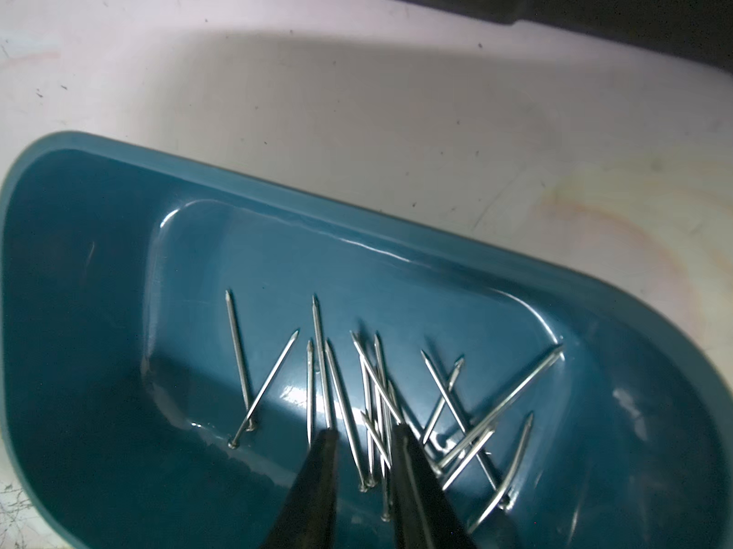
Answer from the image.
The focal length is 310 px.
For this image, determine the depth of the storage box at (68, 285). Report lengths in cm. 14.2 cm.
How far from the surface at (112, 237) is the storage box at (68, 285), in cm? 2.7 cm.
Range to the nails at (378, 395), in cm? 15.1 cm.
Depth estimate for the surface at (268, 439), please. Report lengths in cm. 17.5 cm.
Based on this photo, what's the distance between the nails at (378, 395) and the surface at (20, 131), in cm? 28.1 cm.
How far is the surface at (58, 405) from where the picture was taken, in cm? 15.1 cm.
